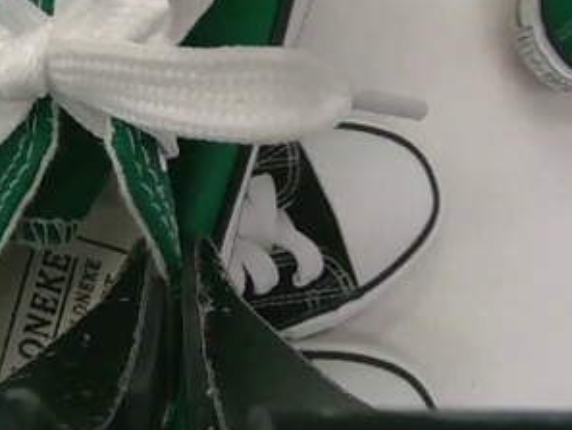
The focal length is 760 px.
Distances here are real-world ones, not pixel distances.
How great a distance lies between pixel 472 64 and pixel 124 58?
0.981 ft

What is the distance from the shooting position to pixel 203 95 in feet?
0.355

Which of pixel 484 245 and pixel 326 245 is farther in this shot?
pixel 484 245

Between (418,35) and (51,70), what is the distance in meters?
0.292

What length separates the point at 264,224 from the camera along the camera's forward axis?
282 millimetres

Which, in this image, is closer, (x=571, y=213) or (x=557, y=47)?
(x=557, y=47)

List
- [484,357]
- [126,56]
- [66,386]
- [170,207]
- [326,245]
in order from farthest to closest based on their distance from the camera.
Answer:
1. [484,357]
2. [326,245]
3. [170,207]
4. [126,56]
5. [66,386]

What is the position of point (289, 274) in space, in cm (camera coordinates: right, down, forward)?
(0.1, 2.2, 28.4)

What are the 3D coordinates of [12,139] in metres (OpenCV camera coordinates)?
(-0.047, -0.013, 0.125)

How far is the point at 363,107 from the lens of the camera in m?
0.359

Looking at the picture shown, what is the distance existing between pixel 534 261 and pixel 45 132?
11.51 inches

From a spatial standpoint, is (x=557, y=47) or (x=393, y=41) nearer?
(x=557, y=47)

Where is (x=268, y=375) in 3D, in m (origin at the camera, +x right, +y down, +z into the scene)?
(-0.002, 0.017, 0.085)

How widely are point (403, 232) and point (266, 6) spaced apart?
184 millimetres

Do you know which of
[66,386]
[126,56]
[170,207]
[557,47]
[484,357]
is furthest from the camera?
[484,357]

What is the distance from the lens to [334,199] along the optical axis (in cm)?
30.5

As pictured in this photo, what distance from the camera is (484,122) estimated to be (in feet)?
1.227

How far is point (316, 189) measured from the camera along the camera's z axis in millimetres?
302

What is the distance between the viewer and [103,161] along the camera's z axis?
0.443 feet

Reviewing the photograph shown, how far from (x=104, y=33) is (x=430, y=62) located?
28.5cm

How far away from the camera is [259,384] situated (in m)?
0.081

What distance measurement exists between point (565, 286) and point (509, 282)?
0.027 metres

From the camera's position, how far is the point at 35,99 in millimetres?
114
